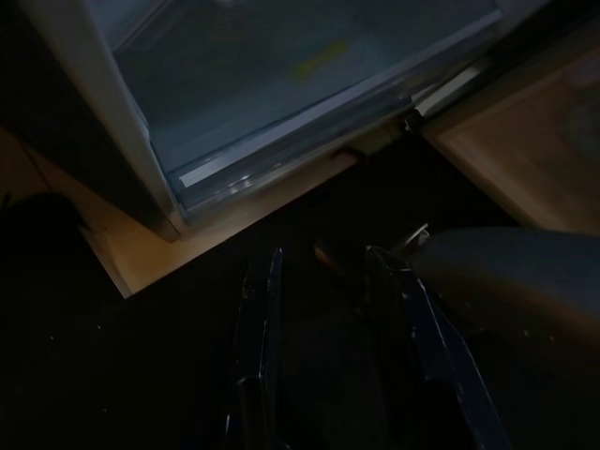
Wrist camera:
Pixel x=544, y=90 appears at a camera distance of 528 mm.
The nearer to the camera, of pixel x=271, y=260 and pixel x=475, y=133, is pixel x=271, y=260.
Given pixel x=97, y=324 and pixel x=572, y=284, the farther one from the lens is pixel x=97, y=324.
The range from the camera to pixel x=184, y=262 is 682 mm.
Looking through the camera, pixel x=316, y=116 is about 450 mm away.
